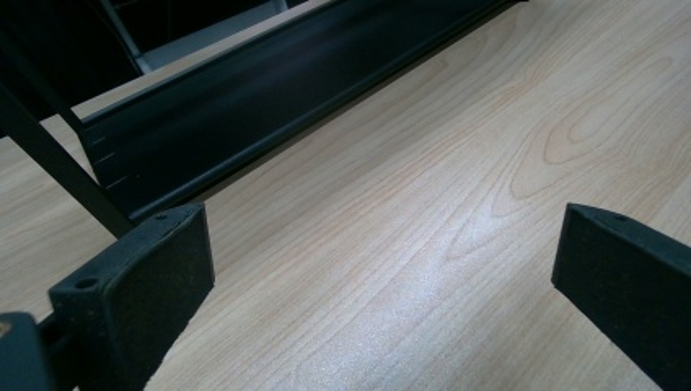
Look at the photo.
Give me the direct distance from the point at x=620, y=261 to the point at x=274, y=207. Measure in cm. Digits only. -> 17.0
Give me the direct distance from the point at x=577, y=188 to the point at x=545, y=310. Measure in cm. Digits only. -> 7.2
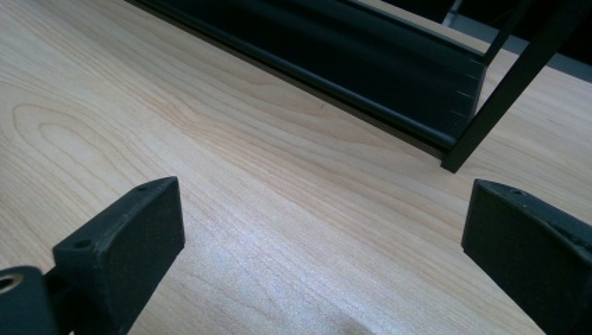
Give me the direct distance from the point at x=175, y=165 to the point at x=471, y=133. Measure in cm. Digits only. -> 10.2
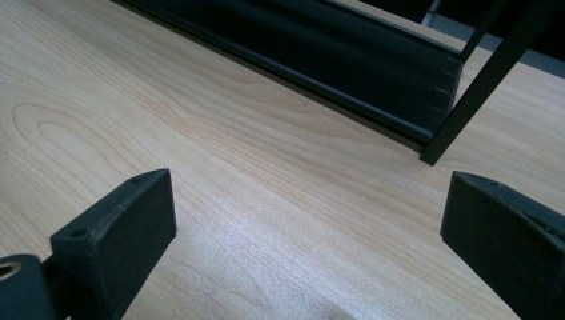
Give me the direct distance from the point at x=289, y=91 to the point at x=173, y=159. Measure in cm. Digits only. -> 6.6
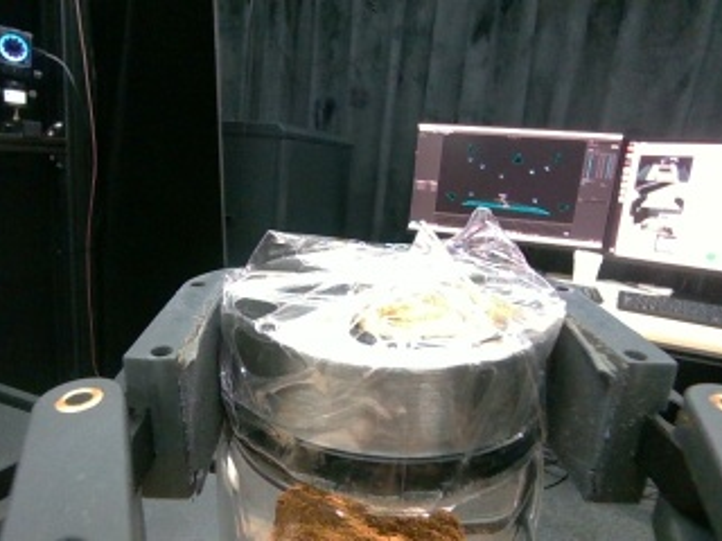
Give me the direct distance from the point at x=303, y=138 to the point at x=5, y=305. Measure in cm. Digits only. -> 97.8
